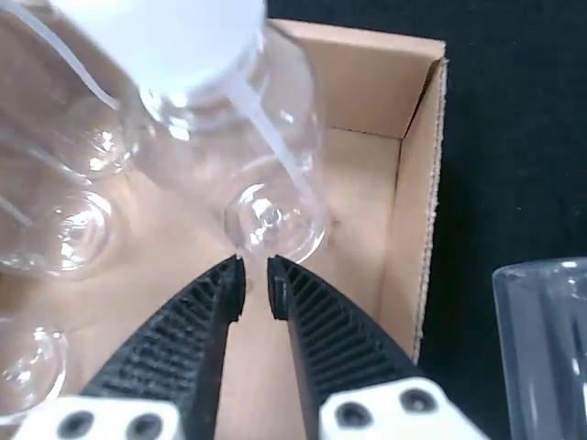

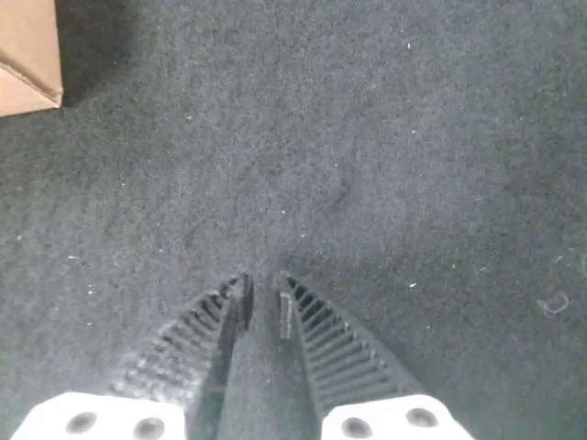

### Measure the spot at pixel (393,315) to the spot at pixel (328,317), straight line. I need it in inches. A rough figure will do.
2

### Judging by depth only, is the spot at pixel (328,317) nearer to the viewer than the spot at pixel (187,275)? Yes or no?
yes

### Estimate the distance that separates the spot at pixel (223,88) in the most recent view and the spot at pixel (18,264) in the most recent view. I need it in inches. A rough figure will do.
4

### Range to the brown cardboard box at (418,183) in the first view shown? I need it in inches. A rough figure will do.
5

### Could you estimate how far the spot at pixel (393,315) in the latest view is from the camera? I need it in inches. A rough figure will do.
6

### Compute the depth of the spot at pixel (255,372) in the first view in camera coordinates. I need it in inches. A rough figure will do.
6

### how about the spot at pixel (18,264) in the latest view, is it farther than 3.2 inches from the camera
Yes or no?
yes

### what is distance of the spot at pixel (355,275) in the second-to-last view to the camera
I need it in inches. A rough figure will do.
6

